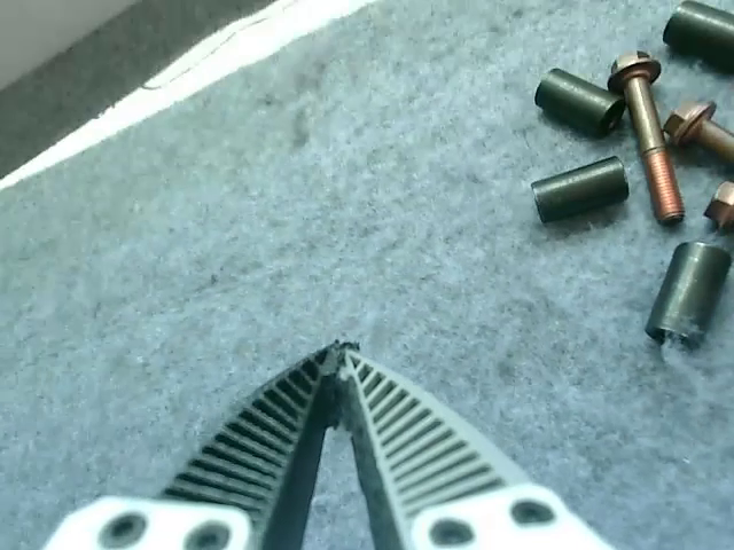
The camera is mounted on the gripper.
<question>Find the distance between the bolt at (645, 127) and the camera.</question>
<answer>It's roughly 20.8 centimetres from the lens.</answer>
<question>So how far away from us is point (44, 112) in this picture?</question>
<answer>I'd estimate 43.7 centimetres.</answer>
<question>the depth at point (543, 430)?</question>
<answer>It's about 19.2 centimetres away.</answer>
<question>Who's closer to the camera, point (301, 214) or point (660, 233)?</question>
<answer>Pretty sure it's point (660, 233).</answer>
<question>At what distance from the camera does point (715, 313) appear?</question>
<answer>I'd say 18.3 centimetres.</answer>
<question>What's the distance to point (468, 395) from the camera position?</question>
<answer>The camera is 20.7 centimetres from point (468, 395).</answer>
<question>Estimate how far from the lens point (560, 338) is.</question>
<answer>I'd estimate 20.1 centimetres.</answer>
